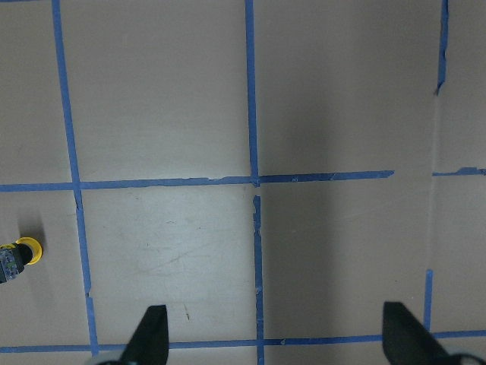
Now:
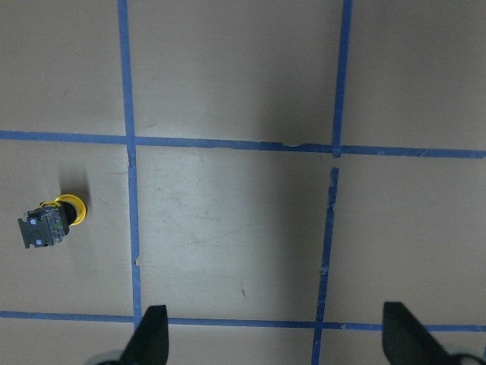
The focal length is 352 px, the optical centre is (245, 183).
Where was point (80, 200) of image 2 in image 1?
[37, 241]
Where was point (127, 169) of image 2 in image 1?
[75, 212]
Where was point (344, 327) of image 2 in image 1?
[284, 342]
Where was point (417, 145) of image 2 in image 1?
[325, 171]
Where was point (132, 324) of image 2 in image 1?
[89, 352]
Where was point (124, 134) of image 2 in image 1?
[70, 181]
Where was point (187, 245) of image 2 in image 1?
[133, 275]
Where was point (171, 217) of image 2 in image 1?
[116, 250]
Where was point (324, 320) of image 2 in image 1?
[265, 337]
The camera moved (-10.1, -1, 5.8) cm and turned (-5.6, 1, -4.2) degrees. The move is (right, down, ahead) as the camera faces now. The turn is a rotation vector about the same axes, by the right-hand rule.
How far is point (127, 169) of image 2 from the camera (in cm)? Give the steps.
In image 1: (75, 212)
Lens distortion: small
Without the rotation = (75, 212) rotated by (5.6, -1, 4.2) degrees = (67, 165)
Parallax in x = 67 - 127 = -60 px
Pixels from centre = 67 - 245 = -178 px
Depth = (focal length · move right - pixels from centre · move ahead) / parallax = (352 · (-10.1) - (-178) · 5.8) / (-60) = (-3555.2 - (-1032.4)) / (-60) = -2522.8 / (-60) = 42.0 cm
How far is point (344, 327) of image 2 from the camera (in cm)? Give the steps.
In image 1: (284, 342)
Lens distortion: small
Without the rotation = (284, 342) rotated by (5.6, -1, 4.2) degrees = (266, 304)
Parallax in x = 266 - 344 = -78 px
Pixels from centre = 266 - 245 = 21 px
Depth = (focal length · move right - pixels from centre · move ahead) / parallax = (352 · (-10.1) - 21 · 5.8) / (-78) = (-3555.2 - 121.8) / (-78) = -3677 / (-78) = 47.1 cm
